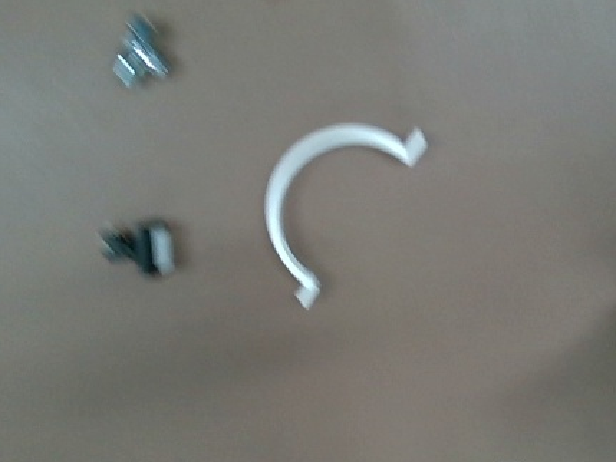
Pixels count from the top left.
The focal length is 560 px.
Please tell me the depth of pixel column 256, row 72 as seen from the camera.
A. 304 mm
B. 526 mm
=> B.
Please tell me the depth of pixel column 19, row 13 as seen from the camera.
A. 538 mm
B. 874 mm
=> A.
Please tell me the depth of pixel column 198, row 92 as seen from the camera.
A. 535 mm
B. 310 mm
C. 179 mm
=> A.
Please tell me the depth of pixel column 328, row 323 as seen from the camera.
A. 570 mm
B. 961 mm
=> A.
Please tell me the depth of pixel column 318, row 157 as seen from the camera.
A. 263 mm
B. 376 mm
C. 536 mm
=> C.
